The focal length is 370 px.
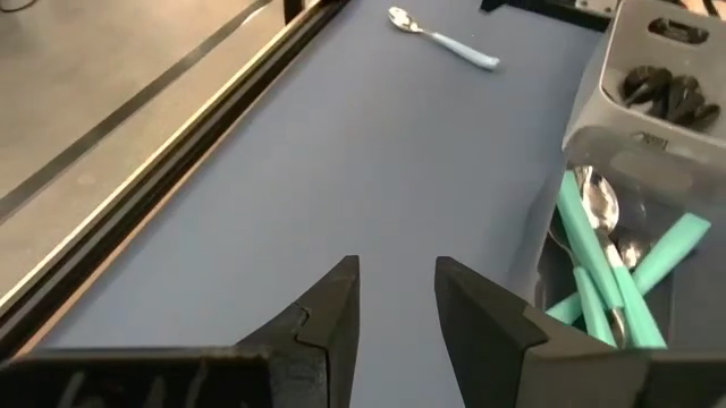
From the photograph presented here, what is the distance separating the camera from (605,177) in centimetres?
29.9

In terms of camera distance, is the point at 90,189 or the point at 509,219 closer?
the point at 509,219

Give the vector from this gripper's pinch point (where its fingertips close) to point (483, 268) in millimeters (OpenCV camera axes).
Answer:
(85, 30, 188)

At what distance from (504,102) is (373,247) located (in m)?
0.230

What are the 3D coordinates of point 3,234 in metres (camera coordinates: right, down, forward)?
(-1.156, 0.084, 1.161)

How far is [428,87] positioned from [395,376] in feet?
0.980

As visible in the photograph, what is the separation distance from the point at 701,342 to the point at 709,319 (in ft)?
0.072

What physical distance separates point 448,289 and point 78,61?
6.902 ft

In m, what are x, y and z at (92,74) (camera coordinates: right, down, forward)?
(-1.184, -0.578, 1.571)

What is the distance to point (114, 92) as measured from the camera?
152.0 centimetres

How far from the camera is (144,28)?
1749 millimetres

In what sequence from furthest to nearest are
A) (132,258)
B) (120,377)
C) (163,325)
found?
(132,258), (163,325), (120,377)

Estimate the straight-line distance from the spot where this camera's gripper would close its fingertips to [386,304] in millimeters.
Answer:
177

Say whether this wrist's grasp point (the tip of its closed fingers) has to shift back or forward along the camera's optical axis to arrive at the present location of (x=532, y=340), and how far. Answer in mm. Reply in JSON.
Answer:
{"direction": "back", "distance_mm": 50}

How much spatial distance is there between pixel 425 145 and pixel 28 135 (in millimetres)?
1698

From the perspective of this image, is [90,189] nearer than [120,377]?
No

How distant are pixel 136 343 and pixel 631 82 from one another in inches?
21.55

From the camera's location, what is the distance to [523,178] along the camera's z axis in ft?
1.140

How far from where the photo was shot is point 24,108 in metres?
1.453

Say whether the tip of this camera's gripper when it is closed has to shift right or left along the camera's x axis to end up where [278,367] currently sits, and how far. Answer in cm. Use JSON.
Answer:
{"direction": "left", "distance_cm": 1.9}

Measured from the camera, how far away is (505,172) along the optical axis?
1.148 feet

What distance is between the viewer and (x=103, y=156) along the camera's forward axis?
52.93 inches

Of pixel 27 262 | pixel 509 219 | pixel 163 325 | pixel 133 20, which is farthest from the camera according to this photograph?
pixel 133 20

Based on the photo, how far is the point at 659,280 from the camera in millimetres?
268

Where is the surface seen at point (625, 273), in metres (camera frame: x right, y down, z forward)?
(0.184, 0.047, 0.259)

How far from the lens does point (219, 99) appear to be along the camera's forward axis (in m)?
0.362

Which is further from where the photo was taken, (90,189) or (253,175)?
(90,189)
